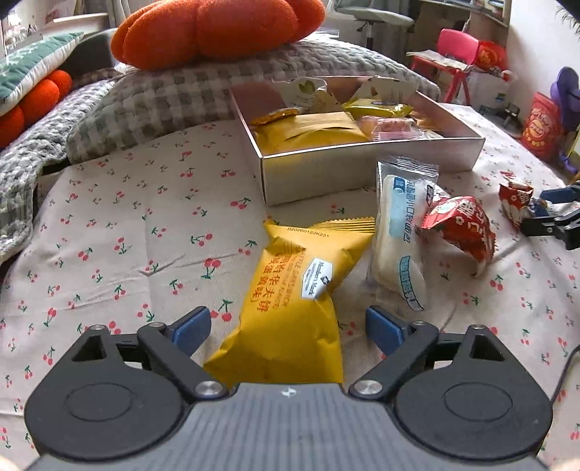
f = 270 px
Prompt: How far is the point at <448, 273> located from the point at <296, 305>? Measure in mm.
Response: Estimated: 125 mm.

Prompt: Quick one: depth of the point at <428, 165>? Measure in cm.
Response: Somewhere near 19.4 cm.

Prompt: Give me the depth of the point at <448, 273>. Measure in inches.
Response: About 6.7 in.

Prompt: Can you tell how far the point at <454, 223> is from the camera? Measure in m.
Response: Maybe 0.154 m.

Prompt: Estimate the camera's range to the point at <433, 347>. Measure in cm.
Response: Depth: 7.9 cm.

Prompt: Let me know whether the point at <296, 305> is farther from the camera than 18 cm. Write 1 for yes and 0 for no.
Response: 0

